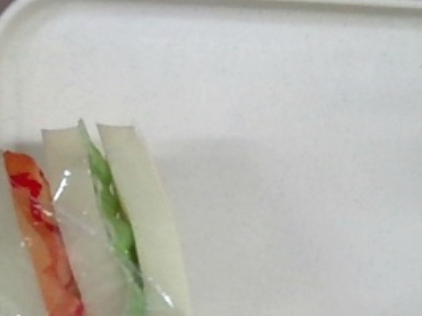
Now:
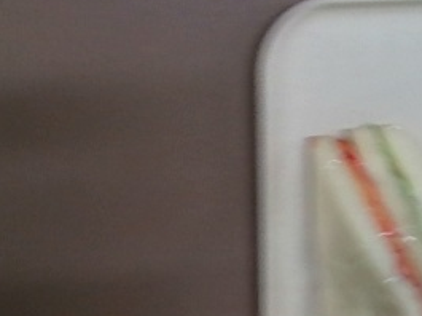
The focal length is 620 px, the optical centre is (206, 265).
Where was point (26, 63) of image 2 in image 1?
out of view
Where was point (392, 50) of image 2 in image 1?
[175, 66]
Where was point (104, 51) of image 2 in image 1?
out of view
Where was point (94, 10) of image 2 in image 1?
out of view
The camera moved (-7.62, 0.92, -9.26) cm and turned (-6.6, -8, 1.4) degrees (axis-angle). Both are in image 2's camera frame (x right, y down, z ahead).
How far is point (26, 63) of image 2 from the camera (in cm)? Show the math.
Match in image 1: out of view, so can't triangulate
Depth ≈ 30.6 cm
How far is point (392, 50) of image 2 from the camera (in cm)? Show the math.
Match in image 1: (175, 66)
Lens distortion: small
With the camera's turn undone = (175, 66) rotated by (6.6, 8, -1.4) degrees = (256, -17)
Shift in x = 256 - 392 = -136 px
Pixels from centre = 256 - 206 = 50 px
Depth = (focal length * move right - pixels from centre * move ahead) / shift = (620 * (-7.62) - 50 * (-9.26)) / (-136) = (-4724.4 - (-463)) / (-136) = -4261.4 / (-136) = 31.3 cm
